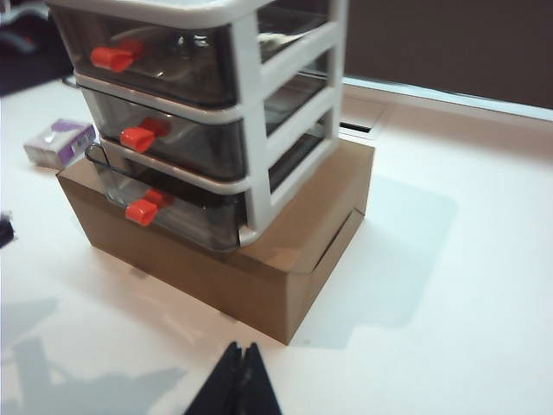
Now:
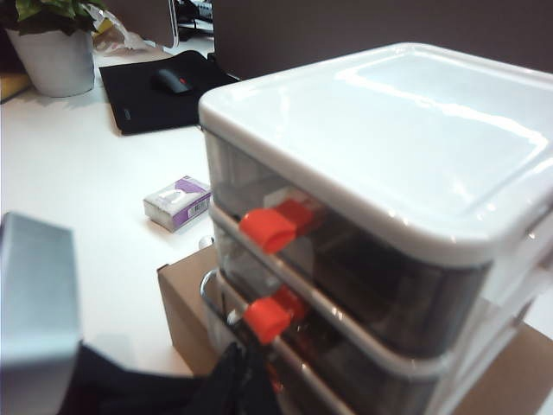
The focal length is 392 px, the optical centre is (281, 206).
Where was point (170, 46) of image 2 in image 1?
[3, 11]
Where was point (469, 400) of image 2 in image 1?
[307, 186]
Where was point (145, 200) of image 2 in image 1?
[26, 146]
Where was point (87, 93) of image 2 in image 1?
out of view
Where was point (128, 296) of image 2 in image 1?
[37, 225]
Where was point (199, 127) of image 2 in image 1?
[60, 81]
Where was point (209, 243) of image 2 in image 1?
hidden
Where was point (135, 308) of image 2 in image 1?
[47, 231]
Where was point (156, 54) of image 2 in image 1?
out of view
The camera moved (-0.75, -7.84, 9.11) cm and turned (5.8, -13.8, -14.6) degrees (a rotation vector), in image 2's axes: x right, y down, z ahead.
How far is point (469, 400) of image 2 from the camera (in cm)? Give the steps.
In image 1: (307, 186)
Lens distortion: small
With the camera's turn undone = (307, 186) rotated by (-5.8, 13.8, 14.6) degrees = (404, 245)
Parallax in y = 245 - 400 = -155 px
Pixels from centre = 245 - 206 = 39 px
Depth = (focal length * move down - pixels from centre * move ahead) / parallax = (392 * (-7.84) - 39 * 9.11) / (-155) = (-3073.28 - 355.29) / (-155) = -3428.57 / (-155) = 22.1 cm
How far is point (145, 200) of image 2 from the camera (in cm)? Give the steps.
In image 1: (26, 146)
Lens distortion: small
With the camera's turn undone = (26, 146) rotated by (-5.8, 13.8, 14.6) degrees = (161, 147)
Parallax in y = 147 - 200 = -53 px
Pixels from centre = 147 - 206 = -59 px
Depth = (focal length * move down - pixels from centre * move ahead) / parallax = (392 * (-7.84) - (-59) * 9.11) / (-53) = (-3073.28 - (-537.49)) / (-53) = -2535.79 / (-53) = 47.8 cm
